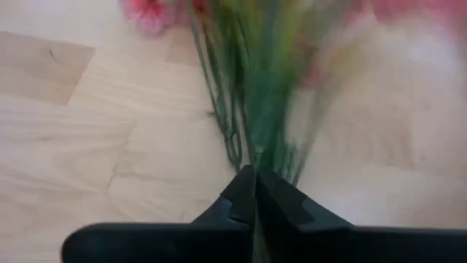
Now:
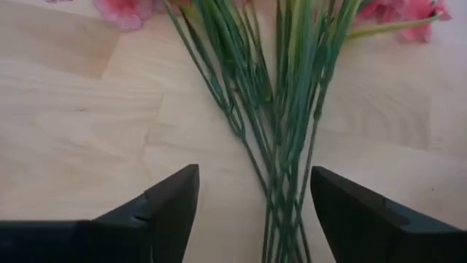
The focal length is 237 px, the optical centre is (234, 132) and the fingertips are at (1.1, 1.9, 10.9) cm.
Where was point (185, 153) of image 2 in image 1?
[160, 183]
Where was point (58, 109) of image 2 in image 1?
[16, 140]
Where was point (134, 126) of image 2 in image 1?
[102, 156]
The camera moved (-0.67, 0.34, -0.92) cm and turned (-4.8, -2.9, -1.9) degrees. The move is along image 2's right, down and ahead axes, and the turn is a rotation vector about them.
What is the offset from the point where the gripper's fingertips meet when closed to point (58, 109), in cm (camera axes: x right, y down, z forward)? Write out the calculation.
Match in image 1: (16, 140)
Lens distortion: small
Without the rotation = (16, 140) rotated by (4.8, 2.9, 1.9) degrees = (37, 113)
Parallax in x = 37 - 58 = -21 px
Pixels from centre = 37 - 234 = -197 px
Depth = (focal length * move right - pixels from centre * move ahead) / parallax = (237 * (-0.67) - (-197) * (-0.92)) / (-21) = (-158.79 - 181.24) / (-21) = -340.03 / (-21) = 16.2 cm
Right of the camera: about -12.2 cm
Down from the camera: about -1.6 cm
Offset = (right, down, depth) - fingertips = (-12.2, -1.6, 16.2) - (1.1, 1.9, 10.9) = (-13.3, -3.5, 5.3) cm
Between the fingers? no
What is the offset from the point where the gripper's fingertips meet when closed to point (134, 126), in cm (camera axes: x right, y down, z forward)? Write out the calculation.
Match in image 1: (102, 156)
Lens distortion: small
Without the rotation = (102, 156) rotated by (4.8, 2.9, 1.9) degrees = (117, 132)
Parallax in x = 117 - 134 = -17 px
Pixels from centre = 117 - 234 = -117 px
Depth = (focal length * move right - pixels from centre * move ahead) / parallax = (237 * (-0.67) - (-117) * (-0.92)) / (-17) = (-158.79 - 107.64) / (-17) = -266.43 / (-17) = 15.7 cm
Right of the camera = (x - centre x) * depth / focal length = (134 - 234) * 15.7 / 237 = -6.6 cm
Down from the camera = (y - centre y) * depth / focal length = (126 - 132) * 15.7 / 237 = -0.4 cm
Offset = (right, down, depth) - fingertips = (-6.6, -0.4, 15.7) - (1.1, 1.9, 10.9) = (-7.7, -2.3, 4.8) cm
Between the fingers? no
